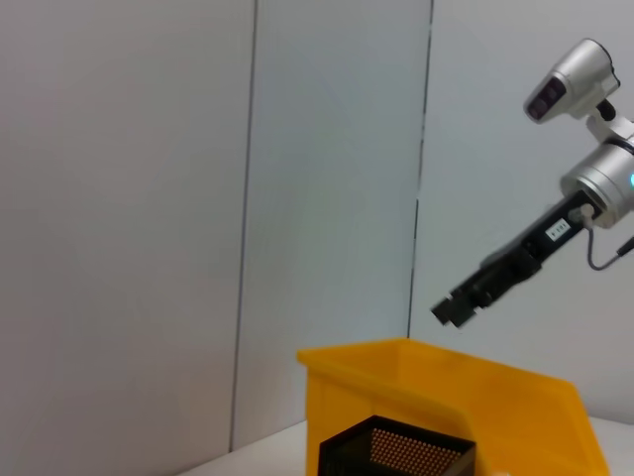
Tell me if the can at <446, 381> is nearer to the camera than 100 centimetres.
Answer:
yes
How far off is the point at <424, 355> from the can at <446, 381>, in centimetres? Round it.
Answer:
3 centimetres
Which is further off, the point at <423, 39> or the point at <346, 306>?
Answer:
the point at <423, 39>
The point at <71, 242> is how far from the camera, in centimetres? Round it.
Answer:
46 centimetres
At what distance from the camera does the point at <616, 262> appear, in centimetres? Round it.
Answer:
81 centimetres
Find the depth of the point at <424, 355>. Give it in centimetres. Round it.
Answer:
60 centimetres
